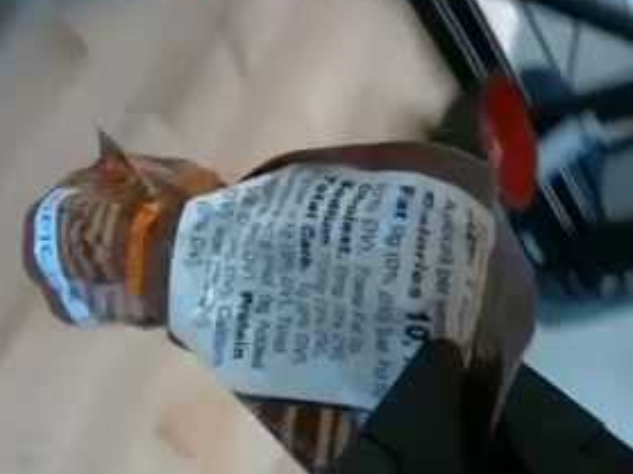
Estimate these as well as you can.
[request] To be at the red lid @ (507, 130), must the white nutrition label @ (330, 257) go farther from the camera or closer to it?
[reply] Farther
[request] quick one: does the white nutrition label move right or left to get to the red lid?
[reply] Right
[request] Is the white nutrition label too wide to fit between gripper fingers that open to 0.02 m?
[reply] Yes
